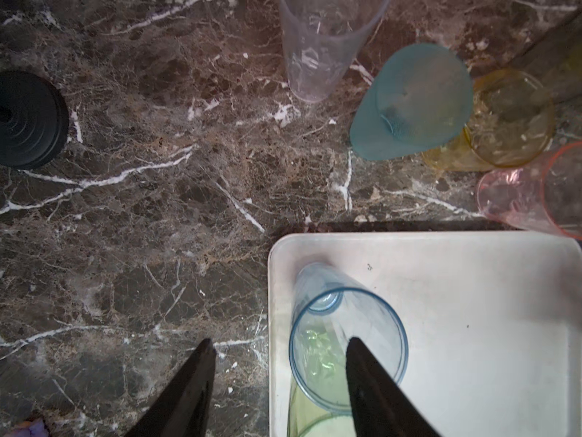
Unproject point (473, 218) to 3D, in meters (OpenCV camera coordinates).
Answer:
(0.230, 0.000, 0.322)

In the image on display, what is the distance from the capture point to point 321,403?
17.4 centimetres

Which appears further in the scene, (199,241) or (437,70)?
(199,241)

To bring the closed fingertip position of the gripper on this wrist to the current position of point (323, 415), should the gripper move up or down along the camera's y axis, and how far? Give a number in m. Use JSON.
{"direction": "down", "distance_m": 0.082}

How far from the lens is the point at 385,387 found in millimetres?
72

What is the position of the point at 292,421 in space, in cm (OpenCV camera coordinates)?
(0.0, 14.9, 19.7)

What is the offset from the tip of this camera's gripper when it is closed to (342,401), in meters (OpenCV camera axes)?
(0.041, 0.075, 0.085)

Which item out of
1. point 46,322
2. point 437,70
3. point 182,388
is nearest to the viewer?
point 182,388

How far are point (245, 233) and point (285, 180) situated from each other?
0.082 m

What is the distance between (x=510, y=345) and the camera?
32.5 centimetres

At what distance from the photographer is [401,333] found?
0.573 feet

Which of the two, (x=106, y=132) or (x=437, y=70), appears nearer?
(x=437, y=70)

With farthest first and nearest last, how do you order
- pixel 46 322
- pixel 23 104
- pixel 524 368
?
pixel 524 368
pixel 46 322
pixel 23 104

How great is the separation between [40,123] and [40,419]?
35.1cm

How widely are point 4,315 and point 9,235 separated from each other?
97 mm

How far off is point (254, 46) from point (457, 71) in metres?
0.229

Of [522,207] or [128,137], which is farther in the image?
[128,137]

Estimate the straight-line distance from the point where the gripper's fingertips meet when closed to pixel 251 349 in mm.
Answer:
249

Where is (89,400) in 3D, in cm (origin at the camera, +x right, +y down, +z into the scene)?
(-26.1, 22.0, 30.9)

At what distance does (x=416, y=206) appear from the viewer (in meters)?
0.319

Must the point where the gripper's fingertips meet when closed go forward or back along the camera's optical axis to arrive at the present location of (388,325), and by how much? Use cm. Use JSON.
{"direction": "forward", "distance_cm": 9.2}

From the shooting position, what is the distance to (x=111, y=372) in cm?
30.9

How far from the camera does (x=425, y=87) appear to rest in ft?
0.655

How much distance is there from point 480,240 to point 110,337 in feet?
1.592

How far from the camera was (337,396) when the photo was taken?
0.185 metres

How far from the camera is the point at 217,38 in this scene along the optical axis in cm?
30.2

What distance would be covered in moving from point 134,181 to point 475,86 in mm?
381
